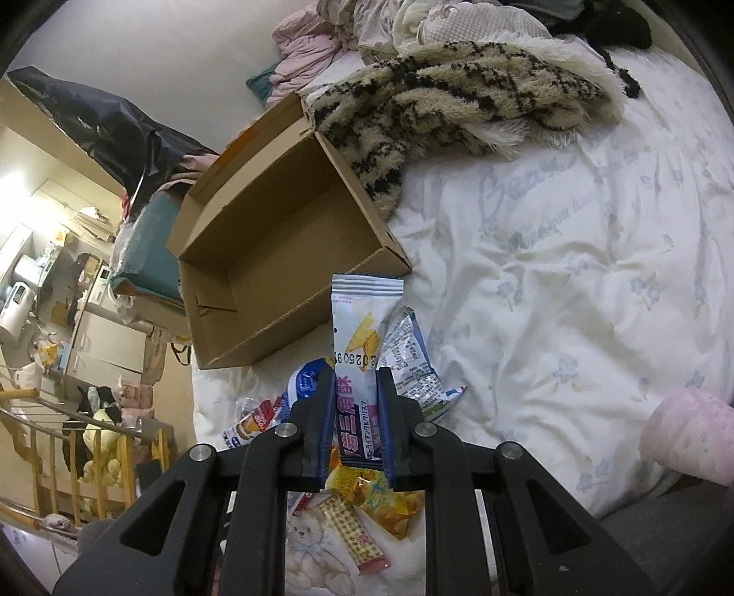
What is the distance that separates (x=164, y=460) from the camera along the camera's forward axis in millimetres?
1095

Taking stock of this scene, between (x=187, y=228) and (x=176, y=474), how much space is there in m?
0.49

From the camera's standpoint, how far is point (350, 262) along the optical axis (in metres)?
0.36

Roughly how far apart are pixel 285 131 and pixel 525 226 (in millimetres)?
393

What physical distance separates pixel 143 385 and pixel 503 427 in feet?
8.65

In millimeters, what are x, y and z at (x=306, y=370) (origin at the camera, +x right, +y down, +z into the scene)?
(-50, 66, 278)

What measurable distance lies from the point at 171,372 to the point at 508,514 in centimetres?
221.3

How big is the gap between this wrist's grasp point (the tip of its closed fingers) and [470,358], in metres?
0.14

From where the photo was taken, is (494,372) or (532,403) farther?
(494,372)

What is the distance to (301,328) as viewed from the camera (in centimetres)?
33.2

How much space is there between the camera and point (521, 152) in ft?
0.84

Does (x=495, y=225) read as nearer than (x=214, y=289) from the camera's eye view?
Yes

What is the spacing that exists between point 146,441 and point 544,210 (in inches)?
80.06

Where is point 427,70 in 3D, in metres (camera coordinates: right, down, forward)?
(0.089, -0.290, 0.252)

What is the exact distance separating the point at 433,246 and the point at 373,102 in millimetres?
226

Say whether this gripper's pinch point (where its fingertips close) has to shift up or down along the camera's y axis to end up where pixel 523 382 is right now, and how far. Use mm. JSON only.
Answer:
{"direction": "down", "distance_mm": 27}

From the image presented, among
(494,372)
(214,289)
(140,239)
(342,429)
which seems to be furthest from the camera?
(140,239)

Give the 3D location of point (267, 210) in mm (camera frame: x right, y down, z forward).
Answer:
(-127, -136, 378)

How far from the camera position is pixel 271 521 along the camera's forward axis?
4.3cm

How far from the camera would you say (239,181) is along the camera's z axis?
0.36 m

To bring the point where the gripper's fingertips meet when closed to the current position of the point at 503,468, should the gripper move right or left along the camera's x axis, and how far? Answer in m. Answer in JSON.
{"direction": "right", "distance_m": 0.036}

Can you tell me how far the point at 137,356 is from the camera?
6.997ft

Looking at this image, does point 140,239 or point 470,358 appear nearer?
point 470,358

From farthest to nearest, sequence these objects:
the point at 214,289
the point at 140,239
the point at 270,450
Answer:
the point at 140,239
the point at 214,289
the point at 270,450

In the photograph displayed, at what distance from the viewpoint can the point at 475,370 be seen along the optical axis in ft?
0.74

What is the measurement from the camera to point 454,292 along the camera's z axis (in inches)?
10.20

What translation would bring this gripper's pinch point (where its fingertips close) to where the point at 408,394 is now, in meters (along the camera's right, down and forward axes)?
(0.039, 0.032, 0.075)
